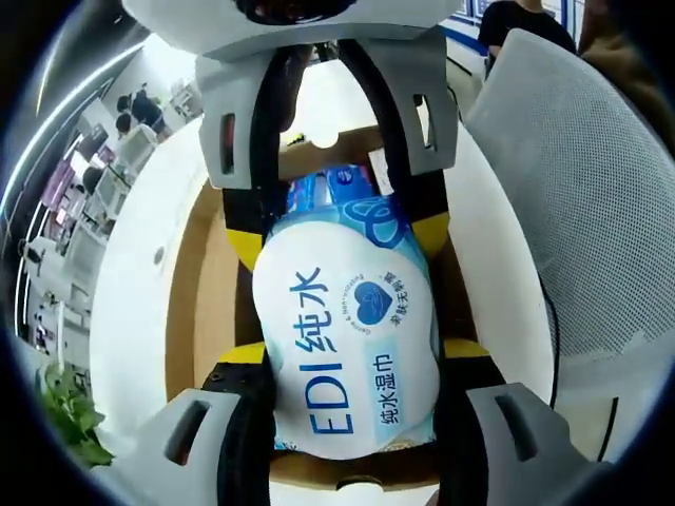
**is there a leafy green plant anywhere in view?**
yes, there's one at the lower left.

**distance from camera to the open brown shoe box @ (194, 285)? Roughly is fine. Tell me briefly.**
9 in from the camera.

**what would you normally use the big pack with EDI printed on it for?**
wiping and cleaning skin

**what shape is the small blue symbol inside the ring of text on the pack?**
it's a heart shape.

